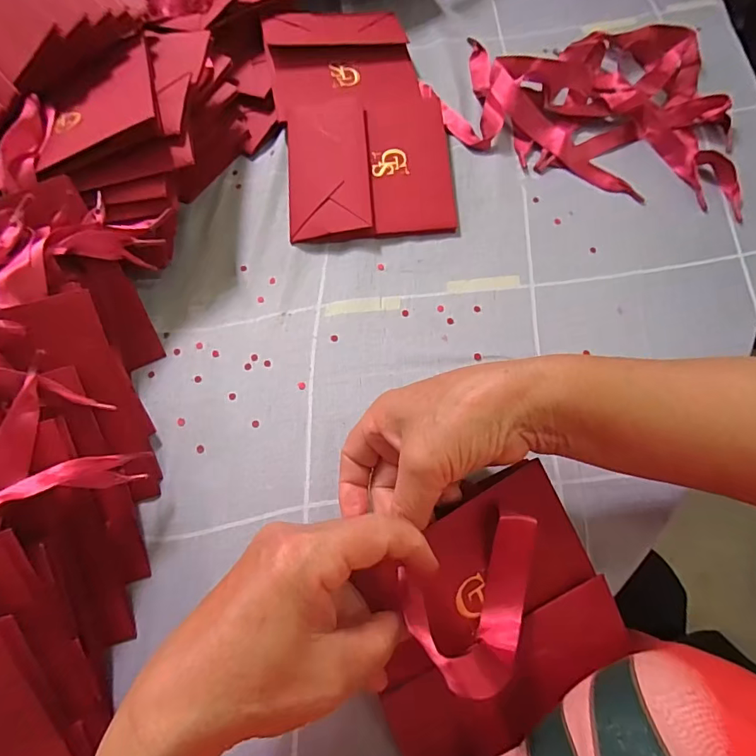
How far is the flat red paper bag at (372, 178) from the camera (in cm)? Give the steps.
Opposite edges: (288, 171), (451, 171)
Actual size: about 14.4 cm
Apparent size = 451 - 288 = 163 px
Focal length: about 470 px
Depth = focal length * actual size / apparent size = 470 * 14.4 / 163 = 41.5 cm
